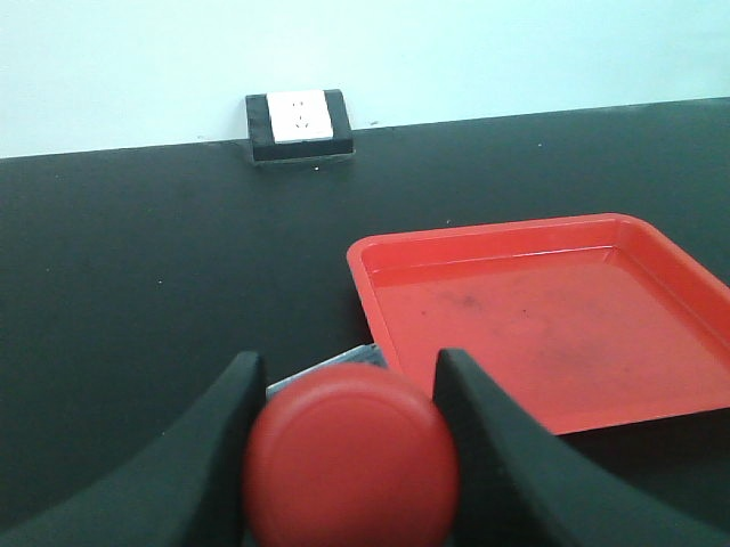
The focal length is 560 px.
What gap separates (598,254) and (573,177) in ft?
0.642

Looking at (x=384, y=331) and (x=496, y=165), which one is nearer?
(x=384, y=331)

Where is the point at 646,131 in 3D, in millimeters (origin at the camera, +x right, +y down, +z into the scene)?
(462, -187, 906)

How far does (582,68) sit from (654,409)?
0.710 metres

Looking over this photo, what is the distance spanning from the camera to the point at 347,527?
80 mm

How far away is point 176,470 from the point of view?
76 millimetres

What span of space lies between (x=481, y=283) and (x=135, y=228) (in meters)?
0.396

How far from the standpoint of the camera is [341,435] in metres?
0.090

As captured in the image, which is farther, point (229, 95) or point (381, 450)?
point (229, 95)

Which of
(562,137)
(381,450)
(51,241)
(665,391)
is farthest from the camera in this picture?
(562,137)

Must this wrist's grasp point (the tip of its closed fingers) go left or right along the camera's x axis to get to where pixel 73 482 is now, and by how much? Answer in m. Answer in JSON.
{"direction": "left", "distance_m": 0.189}

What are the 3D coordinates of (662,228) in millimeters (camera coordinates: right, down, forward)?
(356, -24, 662)

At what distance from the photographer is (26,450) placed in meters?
0.403

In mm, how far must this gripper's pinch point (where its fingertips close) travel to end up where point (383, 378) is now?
21

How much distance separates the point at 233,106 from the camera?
2.776ft

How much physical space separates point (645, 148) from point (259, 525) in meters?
0.925

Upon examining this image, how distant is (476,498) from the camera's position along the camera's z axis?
68 millimetres

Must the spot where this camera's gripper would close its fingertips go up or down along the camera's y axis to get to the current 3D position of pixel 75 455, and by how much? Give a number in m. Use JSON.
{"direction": "down", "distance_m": 0.115}

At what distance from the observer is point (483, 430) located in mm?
87

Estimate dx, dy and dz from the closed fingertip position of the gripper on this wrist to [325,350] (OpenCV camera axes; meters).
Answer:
(-0.025, 0.057, 0.366)

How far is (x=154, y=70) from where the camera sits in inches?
31.20

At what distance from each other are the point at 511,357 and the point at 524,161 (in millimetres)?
416

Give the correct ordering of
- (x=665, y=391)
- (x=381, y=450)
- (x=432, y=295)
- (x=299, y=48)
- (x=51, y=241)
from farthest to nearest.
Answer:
1. (x=299, y=48)
2. (x=51, y=241)
3. (x=432, y=295)
4. (x=665, y=391)
5. (x=381, y=450)

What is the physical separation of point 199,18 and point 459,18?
0.378 m

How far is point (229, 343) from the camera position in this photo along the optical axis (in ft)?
1.623

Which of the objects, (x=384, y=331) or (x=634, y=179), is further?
(x=634, y=179)

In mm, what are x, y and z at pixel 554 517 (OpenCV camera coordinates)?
(23, 31, 67)
